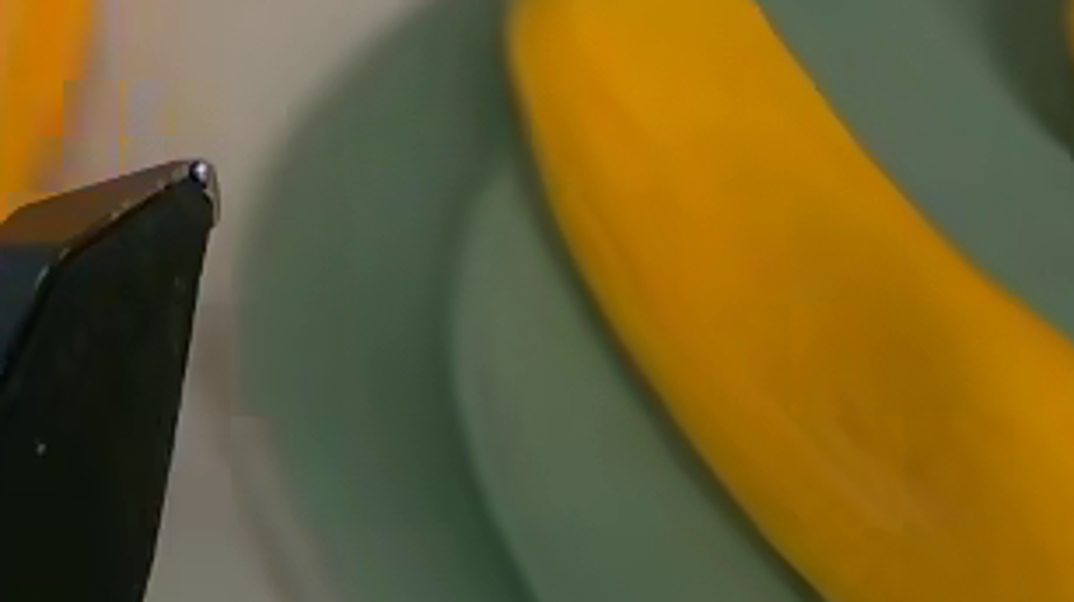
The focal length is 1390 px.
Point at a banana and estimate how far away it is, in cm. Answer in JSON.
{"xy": [918, 386], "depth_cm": 14.2}
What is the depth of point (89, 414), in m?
0.08
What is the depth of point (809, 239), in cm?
15.0
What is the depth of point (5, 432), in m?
0.07
